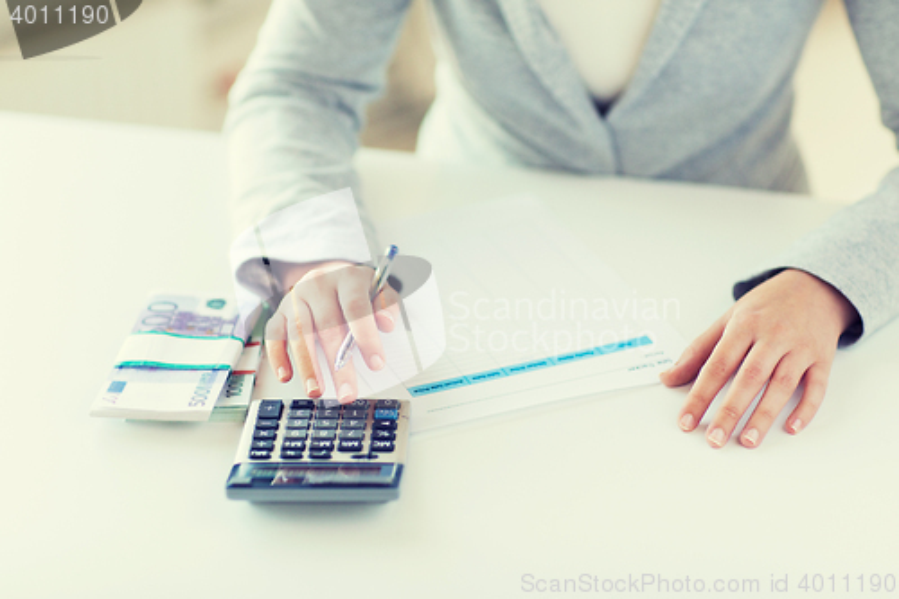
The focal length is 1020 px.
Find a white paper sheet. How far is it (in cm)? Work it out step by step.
Location: (511, 321)
Edge pixels: (263, 367), (673, 306)
Size in the image = √((673 − 263)² + (367 − 306)²) = 415 px
True size ≈ 29.8 cm
Distance = focal length × true size / size in the image = 1020 × 29.8 / 415 = 73.2 cm
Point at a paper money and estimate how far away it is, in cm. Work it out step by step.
Location: (173, 360)
Edge pixels: (106, 416), (232, 303)
Size in the image = √((232 − 106)² + (416 − 303)²) = 169 px
True size ≈ 11.1 cm
Distance = focal length × true size / size in the image = 1020 × 11.1 / 169 = 67.0 cm
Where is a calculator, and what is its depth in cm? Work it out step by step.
Location: (320, 450)
Edge pixels: (234, 461), (407, 441)
Size in the image = √((407 − 234)² + (461 − 441)²) = 174 px
True size ≈ 10.3 cm
Distance = focal length × true size / size in the image = 1020 × 10.3 / 174 = 60.4 cm
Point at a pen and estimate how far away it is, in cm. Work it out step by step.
Location: (373, 295)
Edge pixels: (335, 369), (394, 245)
Size in the image = √((394 − 335)² + (369 − 245)²) = 137 px
True size ≈ 9.4 cm
Distance = focal length × true size / size in the image = 1020 × 9.4 / 137 = 70.0 cm
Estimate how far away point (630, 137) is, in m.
0.954
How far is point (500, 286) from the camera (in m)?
0.769
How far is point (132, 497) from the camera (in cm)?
59.5
